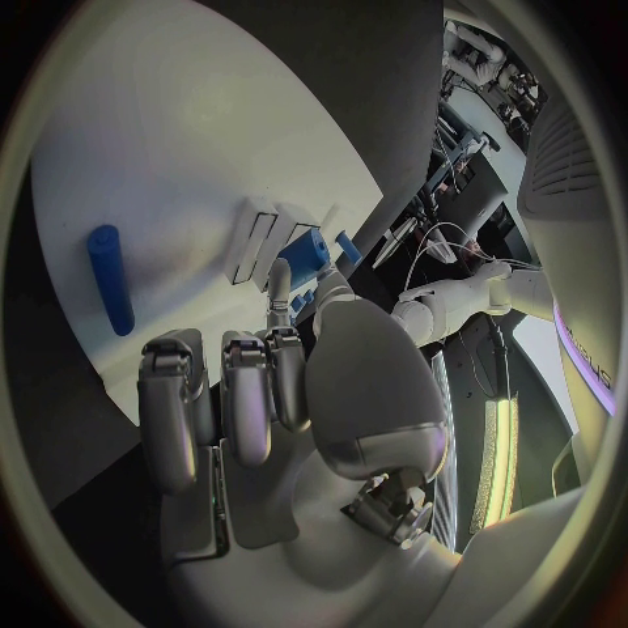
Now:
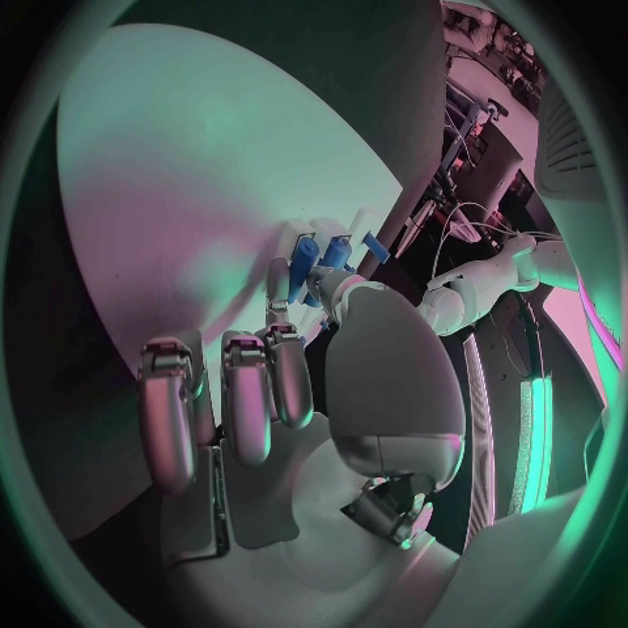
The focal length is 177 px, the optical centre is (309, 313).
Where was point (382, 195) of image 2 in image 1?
[361, 199]
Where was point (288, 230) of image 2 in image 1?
[249, 207]
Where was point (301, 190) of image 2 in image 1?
[267, 167]
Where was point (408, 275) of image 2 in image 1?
[383, 286]
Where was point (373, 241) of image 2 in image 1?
[347, 242]
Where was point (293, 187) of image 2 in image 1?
[258, 162]
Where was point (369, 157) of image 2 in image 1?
[347, 151]
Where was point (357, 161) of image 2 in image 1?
[334, 151]
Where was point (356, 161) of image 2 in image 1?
[332, 151]
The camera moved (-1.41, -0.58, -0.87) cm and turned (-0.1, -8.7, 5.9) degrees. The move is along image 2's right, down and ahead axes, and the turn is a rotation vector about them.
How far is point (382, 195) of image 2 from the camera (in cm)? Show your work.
Match in image 1: (361, 199)
Lens distortion: too large to triangulate
Estimated depth ≈ 21.6 cm
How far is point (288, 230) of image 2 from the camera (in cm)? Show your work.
Match in image 1: (249, 207)
Lens distortion: too large to triangulate
Estimated depth ≈ 11.6 cm
